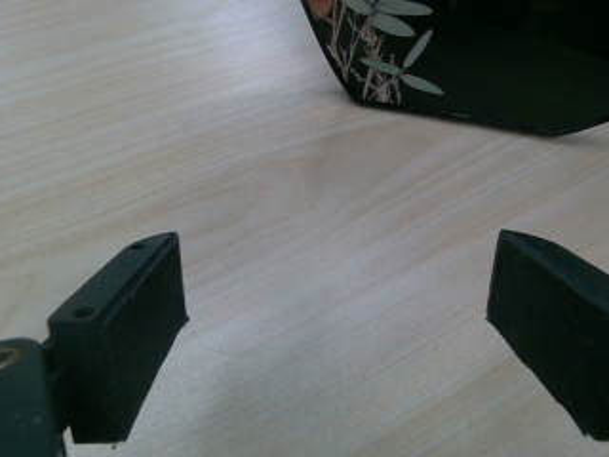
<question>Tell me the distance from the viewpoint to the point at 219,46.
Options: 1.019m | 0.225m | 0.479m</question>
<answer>0.225m</answer>
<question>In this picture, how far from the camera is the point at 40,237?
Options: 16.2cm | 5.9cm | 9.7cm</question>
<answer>16.2cm</answer>
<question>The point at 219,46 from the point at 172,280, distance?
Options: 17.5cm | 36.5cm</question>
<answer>17.5cm</answer>
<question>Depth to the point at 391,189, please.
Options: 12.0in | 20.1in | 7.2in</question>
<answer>7.2in</answer>
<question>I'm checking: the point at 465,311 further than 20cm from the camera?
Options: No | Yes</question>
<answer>No</answer>
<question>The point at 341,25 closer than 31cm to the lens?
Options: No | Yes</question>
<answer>Yes</answer>
